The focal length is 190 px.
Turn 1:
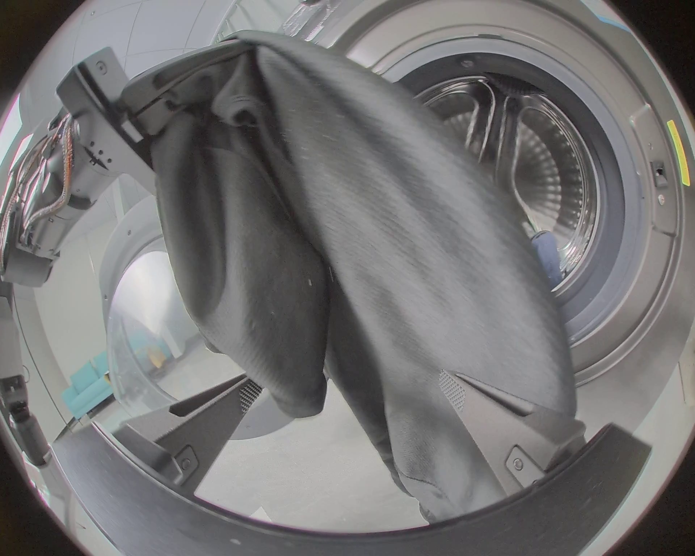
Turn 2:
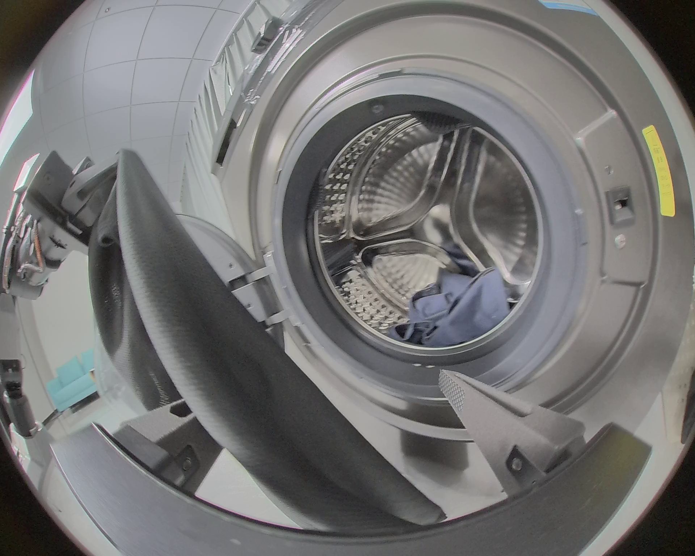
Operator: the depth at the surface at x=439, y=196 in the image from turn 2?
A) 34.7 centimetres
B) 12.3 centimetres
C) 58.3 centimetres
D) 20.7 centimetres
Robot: A) 34.7 centimetres
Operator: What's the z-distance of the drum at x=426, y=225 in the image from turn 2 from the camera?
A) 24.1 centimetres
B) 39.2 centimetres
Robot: B) 39.2 centimetres
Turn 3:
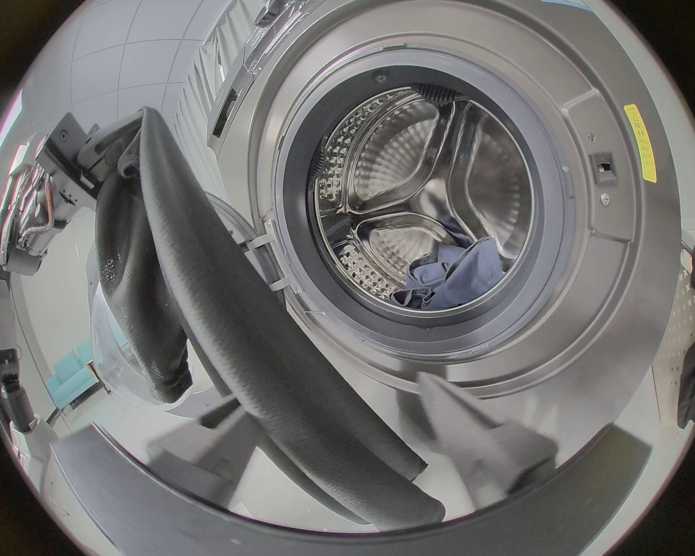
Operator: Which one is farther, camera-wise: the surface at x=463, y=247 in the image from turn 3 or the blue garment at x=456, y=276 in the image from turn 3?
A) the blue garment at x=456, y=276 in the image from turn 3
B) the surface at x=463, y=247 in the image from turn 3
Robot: B) the surface at x=463, y=247 in the image from turn 3
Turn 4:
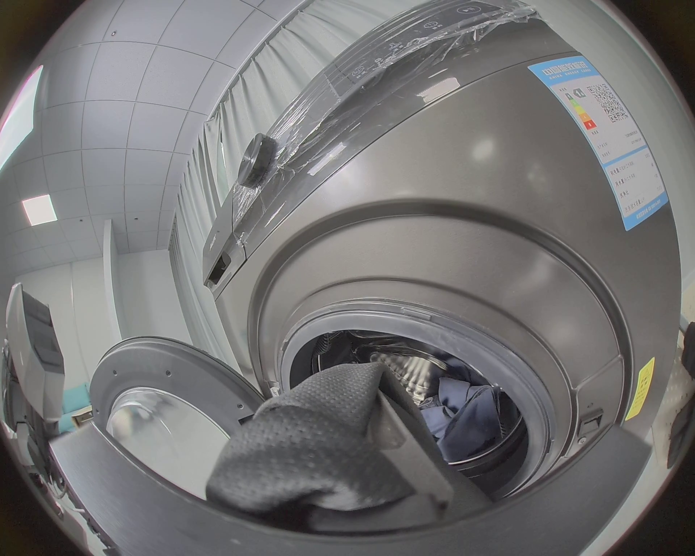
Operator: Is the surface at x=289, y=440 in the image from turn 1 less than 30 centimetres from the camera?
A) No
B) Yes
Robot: A) No
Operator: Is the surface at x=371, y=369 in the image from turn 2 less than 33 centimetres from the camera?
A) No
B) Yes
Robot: B) Yes
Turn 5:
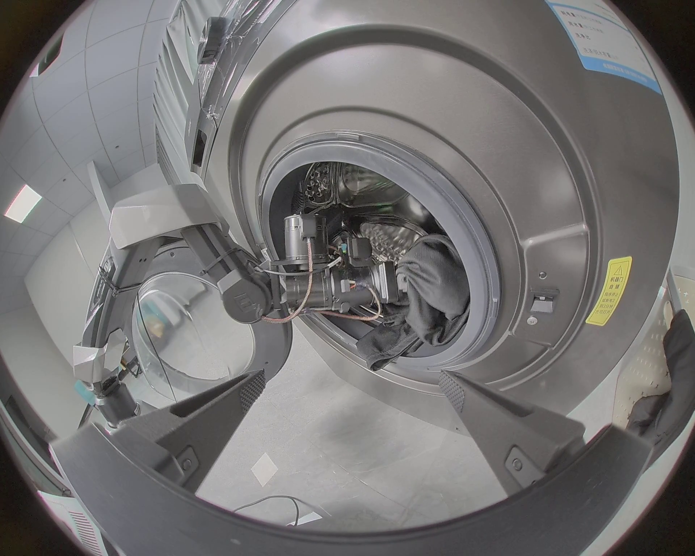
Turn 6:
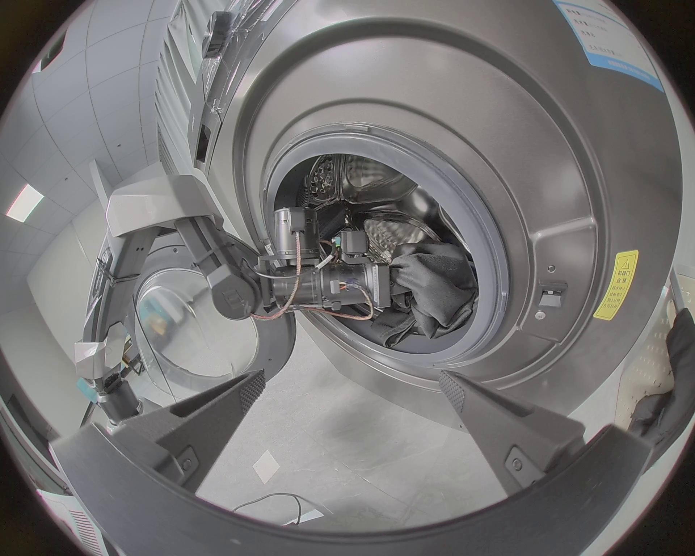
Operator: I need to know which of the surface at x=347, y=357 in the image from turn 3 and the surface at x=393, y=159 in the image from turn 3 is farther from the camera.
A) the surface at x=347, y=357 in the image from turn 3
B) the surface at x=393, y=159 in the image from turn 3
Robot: B) the surface at x=393, y=159 in the image from turn 3
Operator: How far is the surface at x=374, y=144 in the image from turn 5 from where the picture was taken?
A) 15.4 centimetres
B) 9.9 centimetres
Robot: B) 9.9 centimetres
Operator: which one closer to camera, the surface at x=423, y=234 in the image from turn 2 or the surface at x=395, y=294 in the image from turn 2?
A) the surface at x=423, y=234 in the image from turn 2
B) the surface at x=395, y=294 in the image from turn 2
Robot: A) the surface at x=423, y=234 in the image from turn 2
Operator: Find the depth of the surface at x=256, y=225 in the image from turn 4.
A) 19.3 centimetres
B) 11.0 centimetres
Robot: A) 19.3 centimetres
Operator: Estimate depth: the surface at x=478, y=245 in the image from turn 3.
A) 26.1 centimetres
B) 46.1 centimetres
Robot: A) 26.1 centimetres
